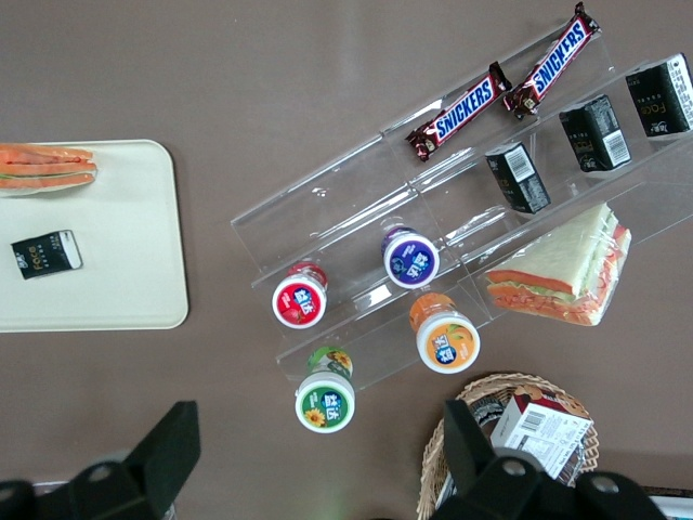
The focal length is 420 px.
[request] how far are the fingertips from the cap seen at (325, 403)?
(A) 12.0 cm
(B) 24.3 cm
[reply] B
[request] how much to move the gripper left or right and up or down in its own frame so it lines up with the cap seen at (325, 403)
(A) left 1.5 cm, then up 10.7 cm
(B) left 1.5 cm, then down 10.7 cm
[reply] B
